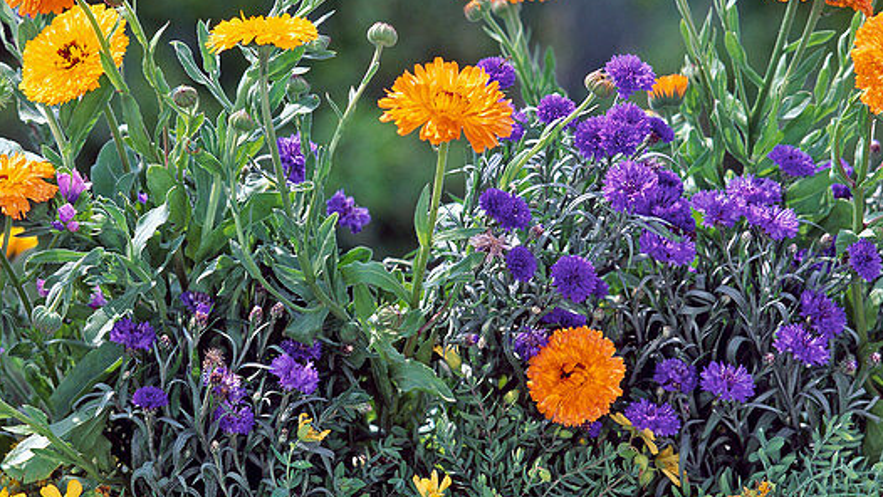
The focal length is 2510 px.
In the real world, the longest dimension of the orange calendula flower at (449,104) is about 6.1 cm.
